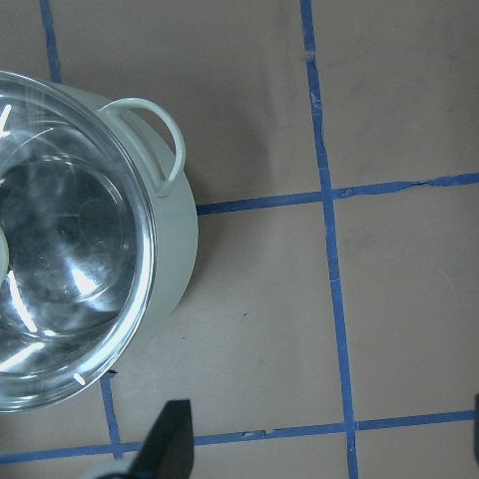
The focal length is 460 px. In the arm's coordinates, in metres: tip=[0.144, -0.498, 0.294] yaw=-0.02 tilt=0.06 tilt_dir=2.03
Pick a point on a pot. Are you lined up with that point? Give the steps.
Pot: pixel (86, 222)
Spot straight below the gripper: (316, 279)
Gap right in the picture: about -0.206 m
Gap up in the picture: about 0.063 m
Picture right, in the arm's axes = (cos(yaw), sin(yaw)) = (cos(-0.02), sin(-0.02)) = (1.000, -0.020)
Picture up, in the arm's axes = (-sin(yaw), cos(yaw)) = (0.020, 1.000)
Move = gap right * picture right + gap up * picture up = -0.206 * (1.000, -0.020) + 0.063 * (0.020, 1.000) = (-0.205, 0.067) m
Goal = tip + move = (0.144, -0.498) + (-0.205, 0.067) = (-0.061, -0.431) m
Length of the move = sqrt((-0.205)^2 + 0.067^2) = 0.216 m
Lined up (within 0.02 m)? 0.216 >= 0.02, so no
